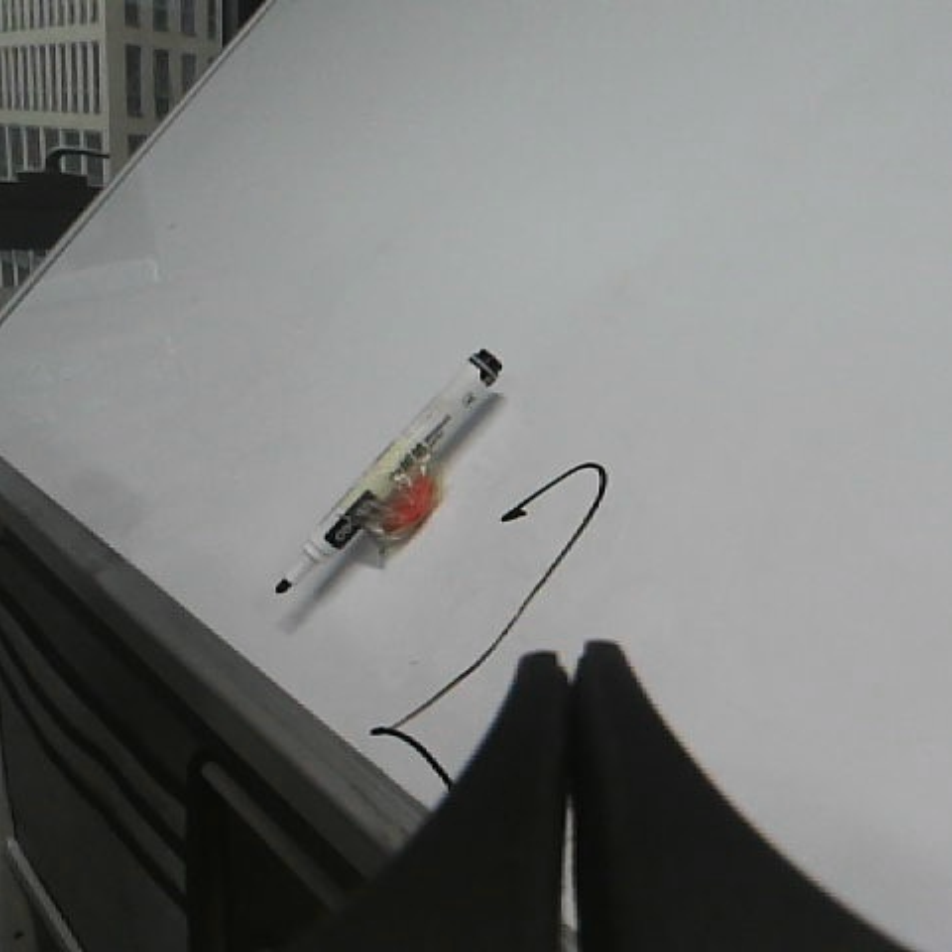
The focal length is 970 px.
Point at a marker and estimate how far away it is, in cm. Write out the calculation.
Position in the image: (441, 417)
Edge pixels: (279, 592), (496, 360)
Apparent span = sqrt((496 - 279)^2 + (592 - 360)^2) = 318 px
Real span: about 13.8 cm
Depth = focal length * real span / apparent span = 970 * 13.8 / 318 = 42.1 cm
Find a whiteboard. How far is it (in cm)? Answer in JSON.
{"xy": [841, 272], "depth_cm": 37.8}
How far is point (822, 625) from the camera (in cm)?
30.6
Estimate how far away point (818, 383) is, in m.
0.356
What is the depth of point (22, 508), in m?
0.624
